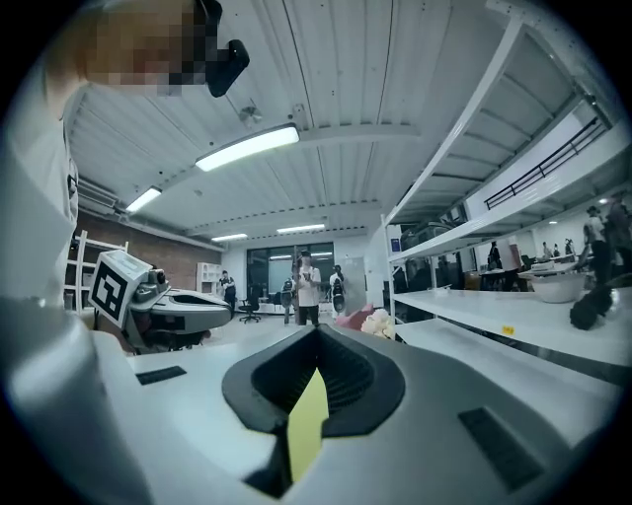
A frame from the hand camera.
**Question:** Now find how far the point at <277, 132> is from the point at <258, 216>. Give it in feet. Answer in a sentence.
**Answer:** It's about 8.9 feet.

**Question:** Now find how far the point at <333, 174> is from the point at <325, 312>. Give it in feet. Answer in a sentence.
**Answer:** It's about 13.2 feet.

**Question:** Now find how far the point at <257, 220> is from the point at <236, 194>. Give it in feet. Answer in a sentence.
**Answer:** It's about 3.3 feet.

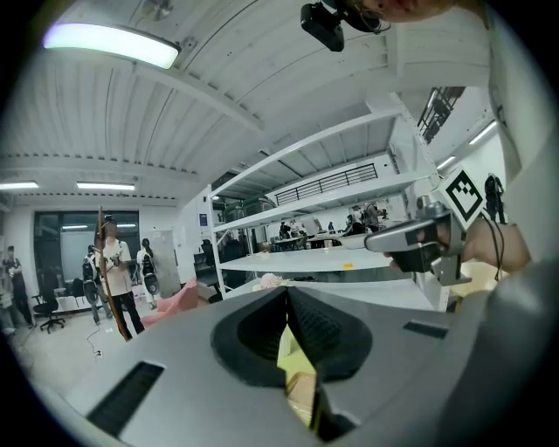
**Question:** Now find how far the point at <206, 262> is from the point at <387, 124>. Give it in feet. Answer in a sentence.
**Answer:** It's about 15.8 feet.

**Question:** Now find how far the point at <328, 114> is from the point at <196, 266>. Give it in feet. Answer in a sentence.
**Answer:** It's about 15.6 feet.

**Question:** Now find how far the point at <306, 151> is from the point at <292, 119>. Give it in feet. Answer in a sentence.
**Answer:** It's about 3.2 feet.

